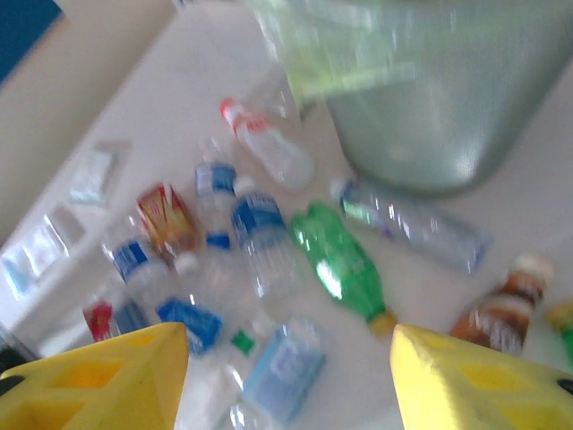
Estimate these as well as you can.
Judging by the image, how wide do you think the green bottle @ (349,275) is?
55 mm
Any idea how far the brown Nescafe bottle @ (496,322) is from the green bottle @ (349,275)?
137 mm
the yellow cap @ (382,322) how wide
28 mm
